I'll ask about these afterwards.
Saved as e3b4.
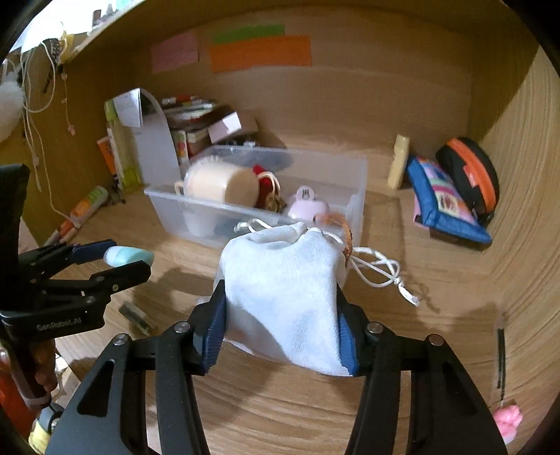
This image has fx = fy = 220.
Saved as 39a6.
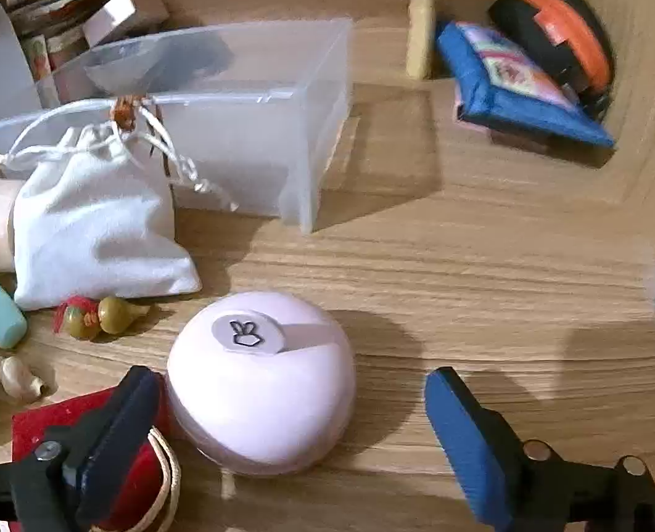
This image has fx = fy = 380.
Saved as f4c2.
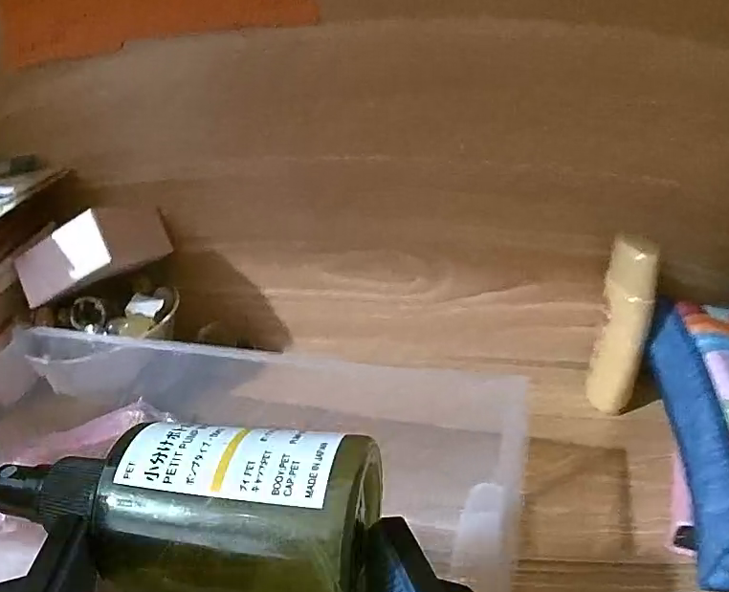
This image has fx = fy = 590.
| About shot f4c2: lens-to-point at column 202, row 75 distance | 0.321 m. |
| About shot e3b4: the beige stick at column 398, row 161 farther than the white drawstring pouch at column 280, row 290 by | 0.220 m. |
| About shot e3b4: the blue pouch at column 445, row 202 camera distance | 0.216 m. |
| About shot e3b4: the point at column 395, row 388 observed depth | 0.043 m. |
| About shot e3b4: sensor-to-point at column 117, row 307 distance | 0.189 m. |
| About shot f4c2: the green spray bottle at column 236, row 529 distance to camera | 0.093 m. |
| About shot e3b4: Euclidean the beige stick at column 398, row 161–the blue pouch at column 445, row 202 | 0.131 m. |
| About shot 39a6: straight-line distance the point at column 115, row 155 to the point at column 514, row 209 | 0.220 m. |
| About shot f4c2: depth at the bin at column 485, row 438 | 0.243 m. |
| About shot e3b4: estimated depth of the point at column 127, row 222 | 0.314 m. |
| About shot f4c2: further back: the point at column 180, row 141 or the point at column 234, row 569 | The point at column 180, row 141. |
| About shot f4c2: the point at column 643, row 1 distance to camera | 0.268 m. |
